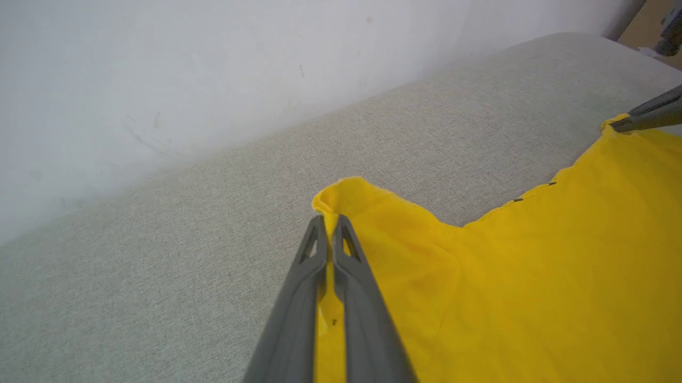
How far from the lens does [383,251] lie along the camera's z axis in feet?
0.574

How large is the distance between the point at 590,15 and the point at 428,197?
2.647ft

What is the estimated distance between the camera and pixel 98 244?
25.0 cm

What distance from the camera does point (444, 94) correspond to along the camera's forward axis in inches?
13.82

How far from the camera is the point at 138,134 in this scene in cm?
38.8

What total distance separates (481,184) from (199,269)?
10.32 inches

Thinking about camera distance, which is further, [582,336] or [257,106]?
[257,106]

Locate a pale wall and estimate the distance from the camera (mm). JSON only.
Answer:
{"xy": [213, 68], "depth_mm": 364}

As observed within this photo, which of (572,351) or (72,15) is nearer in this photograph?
(572,351)

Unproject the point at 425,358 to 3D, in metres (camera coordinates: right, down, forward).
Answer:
(0.055, 0.109, 0.161)

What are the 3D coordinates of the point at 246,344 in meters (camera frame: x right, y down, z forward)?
(-0.064, 0.111, 0.180)

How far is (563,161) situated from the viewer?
253mm

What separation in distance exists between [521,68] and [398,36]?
20.1 centimetres

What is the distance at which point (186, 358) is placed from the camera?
0.178 meters

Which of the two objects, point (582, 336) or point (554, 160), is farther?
point (554, 160)

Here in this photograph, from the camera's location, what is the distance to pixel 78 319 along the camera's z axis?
7.96 inches

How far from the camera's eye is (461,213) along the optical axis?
0.746 ft

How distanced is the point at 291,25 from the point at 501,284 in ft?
1.284
